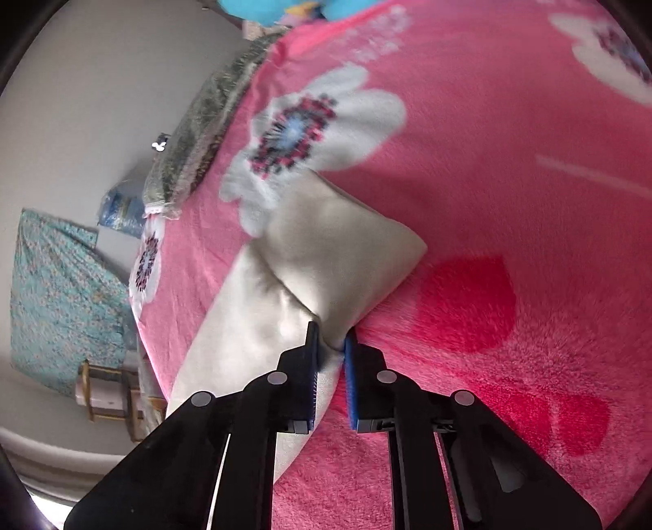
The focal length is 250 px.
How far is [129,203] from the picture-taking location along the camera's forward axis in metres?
1.133

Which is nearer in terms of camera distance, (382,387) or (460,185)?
(382,387)

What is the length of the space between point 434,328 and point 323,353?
0.173 ft

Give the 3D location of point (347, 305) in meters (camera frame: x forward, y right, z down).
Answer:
(0.121, 0.007, 0.018)

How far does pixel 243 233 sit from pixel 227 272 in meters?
0.039

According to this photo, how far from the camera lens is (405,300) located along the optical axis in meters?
0.117

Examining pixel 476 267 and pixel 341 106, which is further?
pixel 341 106

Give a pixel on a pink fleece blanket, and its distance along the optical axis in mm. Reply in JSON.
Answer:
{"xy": [489, 162], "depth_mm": 105}

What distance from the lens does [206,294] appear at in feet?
0.781

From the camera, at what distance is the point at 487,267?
9.7 centimetres

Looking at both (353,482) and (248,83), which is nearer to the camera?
(353,482)

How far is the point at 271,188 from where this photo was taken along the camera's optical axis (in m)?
0.216

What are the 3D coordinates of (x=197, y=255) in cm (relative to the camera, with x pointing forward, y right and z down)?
(27.6, -16.6, -1.4)

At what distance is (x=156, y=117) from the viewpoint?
3.869 ft

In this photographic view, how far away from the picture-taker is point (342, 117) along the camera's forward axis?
186 millimetres

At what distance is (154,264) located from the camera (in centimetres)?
38.7

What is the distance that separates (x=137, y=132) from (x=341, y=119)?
180.9 centimetres

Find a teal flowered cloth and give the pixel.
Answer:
[61, 301]

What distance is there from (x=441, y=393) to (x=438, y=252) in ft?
0.218
